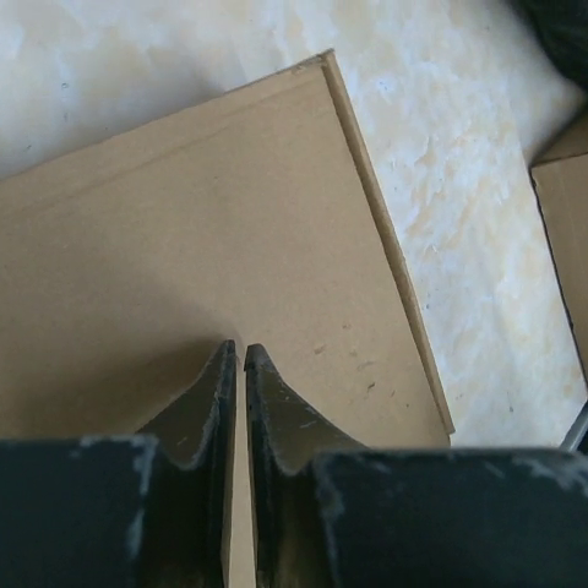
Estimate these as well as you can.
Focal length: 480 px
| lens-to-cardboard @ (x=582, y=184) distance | 0.371 metres |
